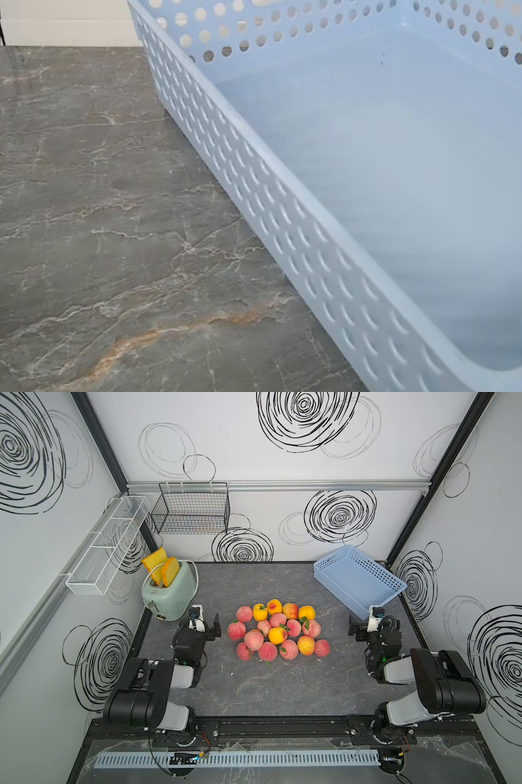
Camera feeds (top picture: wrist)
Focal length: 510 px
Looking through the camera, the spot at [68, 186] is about 32.7 centimeters away.
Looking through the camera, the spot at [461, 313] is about 22.8 centimeters away.
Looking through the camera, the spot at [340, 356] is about 22.0 centimeters away.
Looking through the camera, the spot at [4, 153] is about 35.8 centimeters away.
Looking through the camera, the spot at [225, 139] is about 25.4 centimeters away.
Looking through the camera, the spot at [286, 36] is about 41.2 centimeters away.
